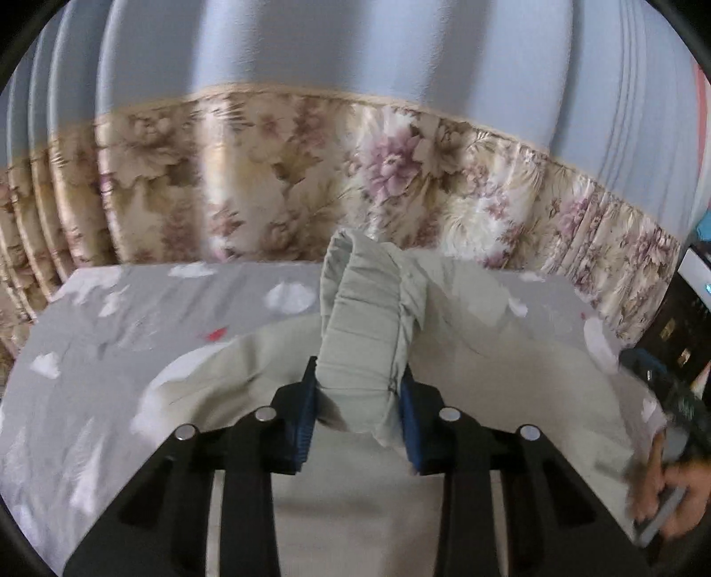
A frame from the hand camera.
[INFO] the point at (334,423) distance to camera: 102 millimeters.
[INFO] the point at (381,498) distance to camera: 163 millimeters.
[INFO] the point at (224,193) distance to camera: 315 millimeters.
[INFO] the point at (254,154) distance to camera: 302 millimeters.
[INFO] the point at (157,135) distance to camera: 288 millimeters.
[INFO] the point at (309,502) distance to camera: 159 millimeters.
